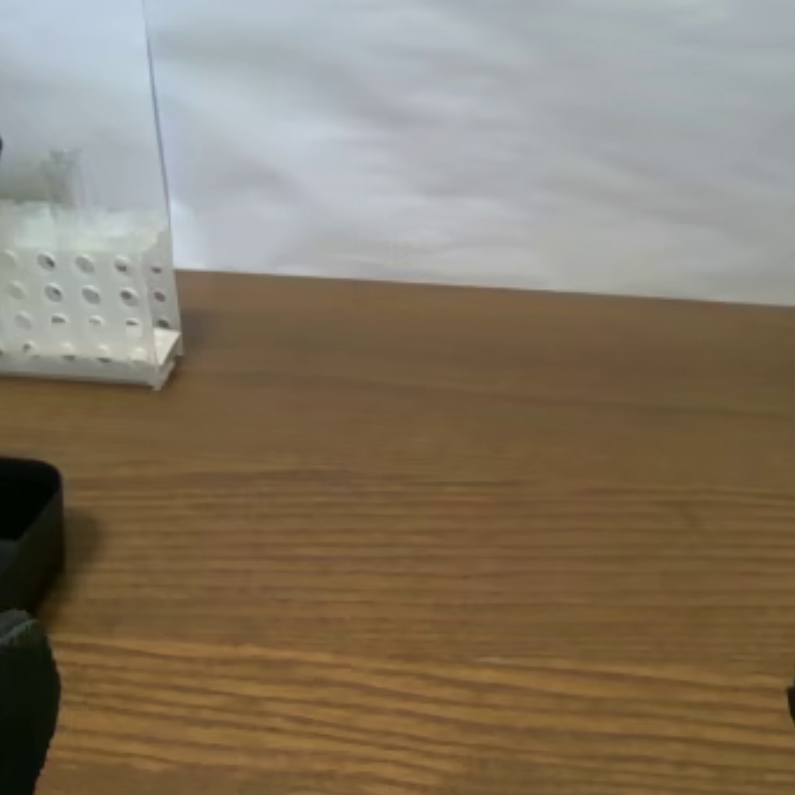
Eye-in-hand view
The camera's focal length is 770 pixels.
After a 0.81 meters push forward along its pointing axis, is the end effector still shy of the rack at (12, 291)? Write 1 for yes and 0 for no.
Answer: 0
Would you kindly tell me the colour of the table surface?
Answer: The table surface is brown.
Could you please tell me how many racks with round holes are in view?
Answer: Just one.
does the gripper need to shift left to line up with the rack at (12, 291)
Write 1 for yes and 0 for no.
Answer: 1
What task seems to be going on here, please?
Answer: It may be a task of handling test tubes with a rack, though nothing is clearly being moved at the moment.
